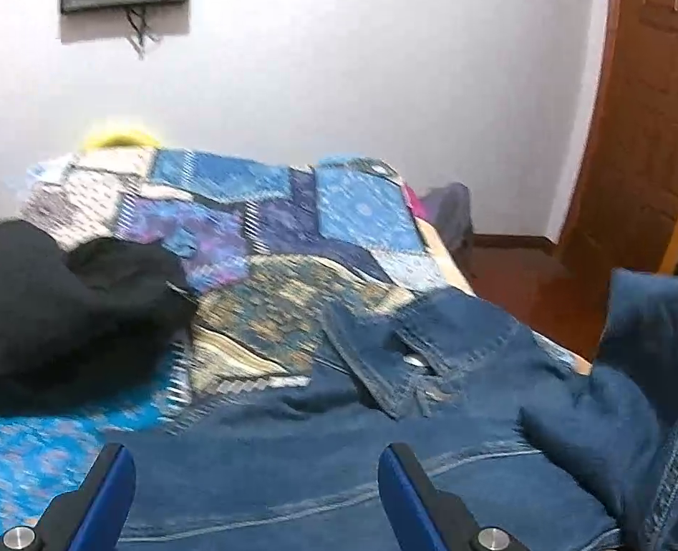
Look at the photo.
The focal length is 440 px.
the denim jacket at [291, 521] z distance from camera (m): 0.231
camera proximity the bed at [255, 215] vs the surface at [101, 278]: surface at [101, 278]
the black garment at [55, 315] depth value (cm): 31.4
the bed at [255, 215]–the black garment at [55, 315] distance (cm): 40.4
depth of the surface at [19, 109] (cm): 105.5
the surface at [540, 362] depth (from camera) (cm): 37.3
